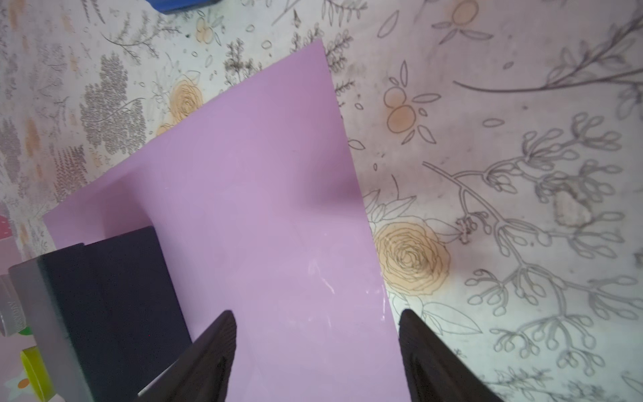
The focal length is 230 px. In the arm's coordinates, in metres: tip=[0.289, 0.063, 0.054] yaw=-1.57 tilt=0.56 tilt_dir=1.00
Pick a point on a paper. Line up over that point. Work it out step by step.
Paper: at (242, 186)
Going straight down, the gripper lands at: (350, 273)
Gap right in the picture: about -0.082 m
Gap up in the picture: about 0.044 m
Picture right, in the arm's axes = (cos(yaw), sin(yaw)) = (cos(-1.57), sin(-1.57)) = (0.001, -1.000)
Picture up, in the arm's axes = (-sin(yaw), cos(yaw)) = (1.000, 0.001)
Move = gap right * picture right + gap up * picture up = -0.082 * (0.001, -1.000) + 0.044 * (1.000, 0.001) = (0.044, 0.082) m
New position = tip + move = (0.289, 0.063) + (0.044, 0.082) = (0.333, 0.145) m
Distance to move = sqrt(0.044^2 + 0.082^2) = 0.093 m
Already lined up (within 0.02 m)? 0.093 >= 0.02, so no
